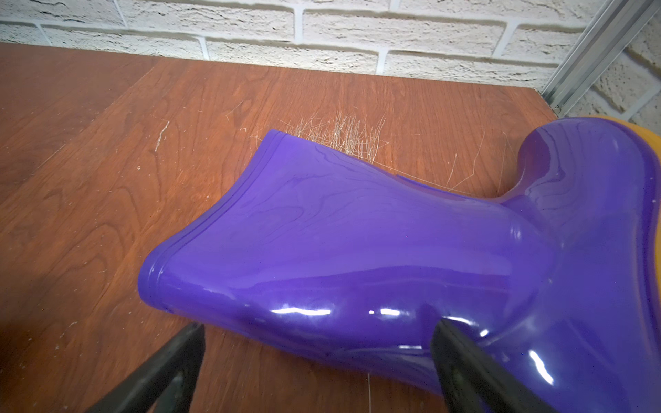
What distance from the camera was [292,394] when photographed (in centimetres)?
13.2

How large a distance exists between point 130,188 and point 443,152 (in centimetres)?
30.5

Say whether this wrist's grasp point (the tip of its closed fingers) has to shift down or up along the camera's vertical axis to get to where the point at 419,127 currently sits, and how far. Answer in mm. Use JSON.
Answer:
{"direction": "up", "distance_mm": 130}

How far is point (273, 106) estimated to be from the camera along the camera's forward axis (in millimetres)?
286

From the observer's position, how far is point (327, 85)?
1.024 ft

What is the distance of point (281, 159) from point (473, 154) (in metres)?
0.196

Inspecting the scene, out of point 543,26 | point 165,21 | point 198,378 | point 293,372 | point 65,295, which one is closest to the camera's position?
point 198,378

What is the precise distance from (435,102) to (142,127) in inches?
13.75

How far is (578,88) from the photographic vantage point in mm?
283

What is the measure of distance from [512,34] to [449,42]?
8.1 cm

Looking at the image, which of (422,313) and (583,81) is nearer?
(422,313)

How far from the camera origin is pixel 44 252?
180mm

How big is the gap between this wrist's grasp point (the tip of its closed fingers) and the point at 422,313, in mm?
54

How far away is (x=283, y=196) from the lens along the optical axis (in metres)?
0.173

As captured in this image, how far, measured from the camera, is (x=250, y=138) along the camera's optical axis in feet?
0.827

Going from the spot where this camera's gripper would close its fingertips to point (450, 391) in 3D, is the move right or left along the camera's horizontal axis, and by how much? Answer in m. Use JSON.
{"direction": "right", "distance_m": 0.048}

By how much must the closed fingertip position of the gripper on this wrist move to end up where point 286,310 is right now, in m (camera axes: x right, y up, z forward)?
(-0.017, 0.000, 0.021)

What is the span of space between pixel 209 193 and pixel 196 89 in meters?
0.180

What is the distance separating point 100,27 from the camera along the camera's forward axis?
0.370 meters

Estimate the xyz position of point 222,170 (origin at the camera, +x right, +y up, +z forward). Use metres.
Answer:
(-0.093, 0.029, 0.226)

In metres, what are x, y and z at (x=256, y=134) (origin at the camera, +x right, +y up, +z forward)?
(-0.068, 0.070, 0.256)

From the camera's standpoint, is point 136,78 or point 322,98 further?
point 136,78

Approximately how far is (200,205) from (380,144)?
0.185 meters

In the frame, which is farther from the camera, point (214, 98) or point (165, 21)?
point (165, 21)

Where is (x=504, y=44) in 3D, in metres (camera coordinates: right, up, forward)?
(0.270, 0.214, 0.335)

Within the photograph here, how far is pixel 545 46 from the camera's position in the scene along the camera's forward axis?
32.5 cm

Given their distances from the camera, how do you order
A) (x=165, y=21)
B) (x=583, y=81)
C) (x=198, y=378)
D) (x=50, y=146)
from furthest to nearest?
(x=165, y=21) > (x=583, y=81) > (x=50, y=146) > (x=198, y=378)
